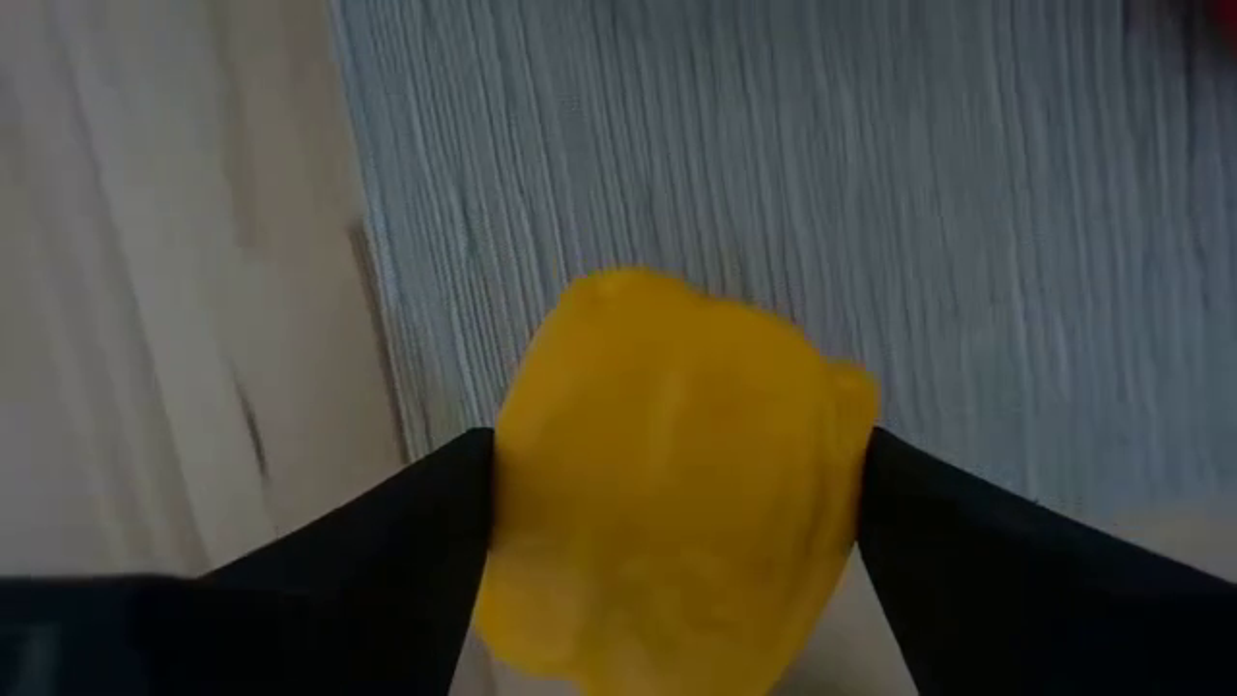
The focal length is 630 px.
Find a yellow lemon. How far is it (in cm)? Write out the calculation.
Position in the image: (685, 428)
Endpoints: (495, 436), (844, 564)
Size in pixels = sqrt((844 - 495)**2 + (564 - 436)**2) = 372 px
Real size ~ 6.0 cm
Depth = focal length * real size / size in pixels = 630 * 6.0 / 372 = 10.2 cm
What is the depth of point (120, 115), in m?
0.164
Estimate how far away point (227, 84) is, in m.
0.163
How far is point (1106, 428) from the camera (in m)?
0.167
